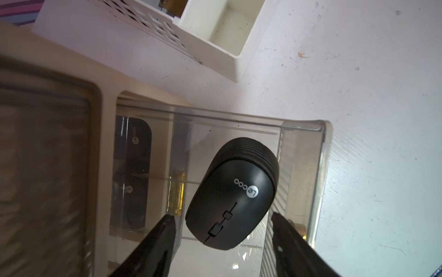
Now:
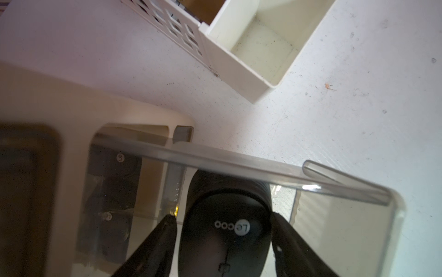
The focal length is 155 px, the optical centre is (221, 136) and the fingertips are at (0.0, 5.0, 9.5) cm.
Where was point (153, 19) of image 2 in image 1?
[142, 25]
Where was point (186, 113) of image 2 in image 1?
[181, 101]
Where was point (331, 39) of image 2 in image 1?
[298, 12]
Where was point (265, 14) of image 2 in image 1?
[234, 1]
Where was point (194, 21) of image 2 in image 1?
[168, 17]
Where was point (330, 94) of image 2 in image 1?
[303, 61]
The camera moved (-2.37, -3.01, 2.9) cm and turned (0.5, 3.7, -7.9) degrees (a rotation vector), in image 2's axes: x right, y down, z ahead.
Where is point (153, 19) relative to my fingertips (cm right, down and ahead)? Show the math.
Match in image 1: (142, 25)
Lens distortion: small
Corrected for the turn = (142, 25) rotated by (-0.5, -3.7, 7.9) degrees = (146, 13)
Parallax in x = 146 - 153 = -7 px, too small to triangulate
Estimated depth ≈ 18.2 cm
Right of the camera ≈ -8.0 cm
Down from the camera ≈ -12.8 cm
Offset = (right, down, depth) - fingertips = (-8.0, -12.8, 18.2) - (0.0, 5.0, 9.5) = (-8.0, -17.8, 8.7) cm
Between the fingers? no
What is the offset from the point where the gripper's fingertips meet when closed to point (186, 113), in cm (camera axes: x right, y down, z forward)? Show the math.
Match in image 1: (181, 101)
Lens distortion: small
Corrected for the turn = (181, 101) rotated by (-0.5, -3.7, 7.9) degrees = (175, 96)
Parallax in y = 96 - 113 = -17 px
Pixels from centre = 96 - 136 = -40 px
Depth = (focal length · move down - pixels from centre · move ahead) / parallax = (155 · (-3.01) - (-40) · 2.9) / (-17) = (-466.55 - (-116)) / (-17) = -350.55 / (-17) = 20.6 cm
Right of the camera ≈ -4.6 cm
Down from the camera ≈ -2.8 cm
Offset = (right, down, depth) - fingertips = (-4.6, -2.8, 20.6) - (0.0, 5.0, 9.5) = (-4.6, -7.8, 11.1) cm
Between the fingers? no
